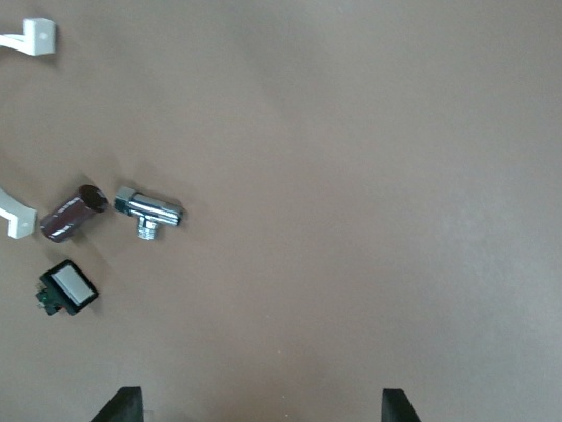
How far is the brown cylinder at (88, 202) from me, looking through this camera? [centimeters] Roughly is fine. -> The brown cylinder at (88, 202) sits about 36 cm away.
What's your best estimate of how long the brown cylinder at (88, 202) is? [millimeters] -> 65 mm, roughly.
